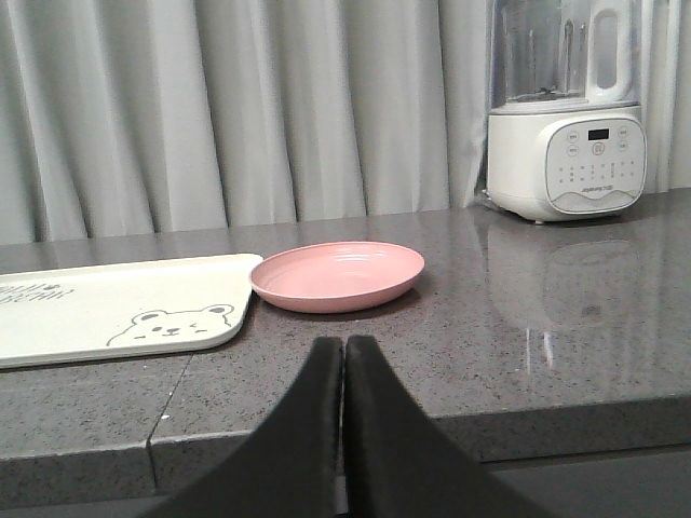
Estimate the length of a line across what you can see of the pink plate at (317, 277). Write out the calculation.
Actual span ~ 18.9 cm
Edge pixels: (251, 277), (417, 277)
Span in pixels = 417 - 251 = 166 px
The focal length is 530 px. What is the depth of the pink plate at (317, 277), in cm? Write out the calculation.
Distance = focal length * actual span / span in pixels = 530 * 18.9 / 166 = 60.3 cm
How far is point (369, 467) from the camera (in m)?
0.07
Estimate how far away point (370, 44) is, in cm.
92.3
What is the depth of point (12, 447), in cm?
36.3
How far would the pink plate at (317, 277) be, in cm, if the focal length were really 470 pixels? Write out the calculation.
Distance = focal length * actual span / span in pixels = 470 * 18.9 / 166 = 53.5 cm
